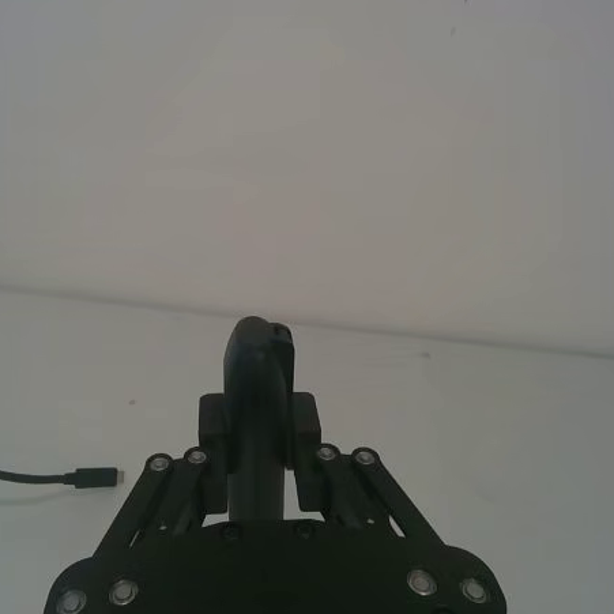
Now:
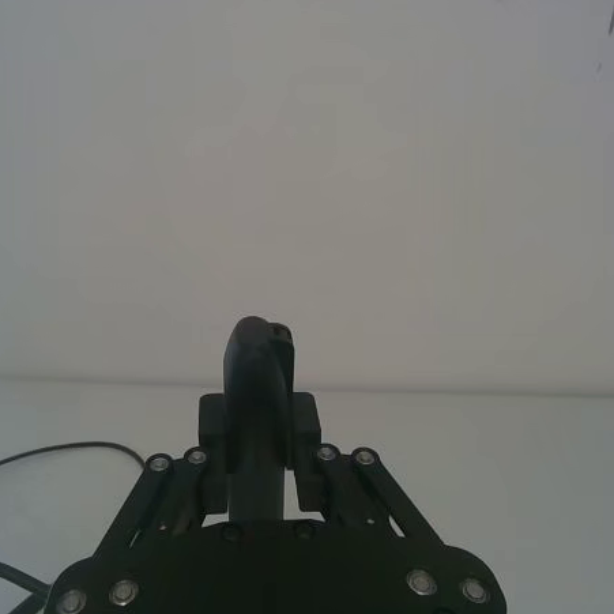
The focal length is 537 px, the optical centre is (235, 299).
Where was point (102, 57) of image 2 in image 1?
out of view
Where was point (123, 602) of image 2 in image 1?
on the gripper
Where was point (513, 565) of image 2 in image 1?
hidden
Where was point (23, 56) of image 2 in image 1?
out of view
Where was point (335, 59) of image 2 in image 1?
out of view
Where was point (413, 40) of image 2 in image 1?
out of view
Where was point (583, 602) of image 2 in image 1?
hidden
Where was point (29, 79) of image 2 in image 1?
out of view
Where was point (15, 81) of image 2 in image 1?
out of view
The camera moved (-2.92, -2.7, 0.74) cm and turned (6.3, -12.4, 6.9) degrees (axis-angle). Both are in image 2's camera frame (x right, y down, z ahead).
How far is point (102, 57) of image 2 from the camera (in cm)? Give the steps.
Match in image 1: out of view, so can't triangulate
Estimated depth ≈ 54.9 cm
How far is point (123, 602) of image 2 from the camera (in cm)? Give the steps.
Match in image 1: it moves with the camera, so can't triangulate
Estimated depth ≈ 9.9 cm
